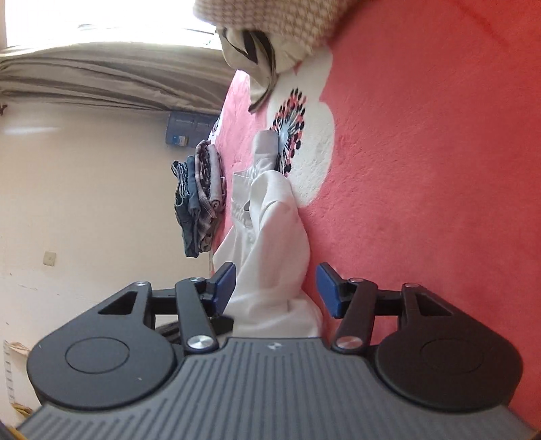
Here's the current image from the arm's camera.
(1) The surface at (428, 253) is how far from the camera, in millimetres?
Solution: approx. 116 mm
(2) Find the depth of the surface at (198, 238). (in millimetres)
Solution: approx. 703 mm
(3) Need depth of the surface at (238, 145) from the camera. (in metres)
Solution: approx. 0.591 m
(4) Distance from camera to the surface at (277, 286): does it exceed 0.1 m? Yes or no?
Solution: yes
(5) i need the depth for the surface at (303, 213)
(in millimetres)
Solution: approx. 251 mm
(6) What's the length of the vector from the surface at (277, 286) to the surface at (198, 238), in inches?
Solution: approx. 22.4 in
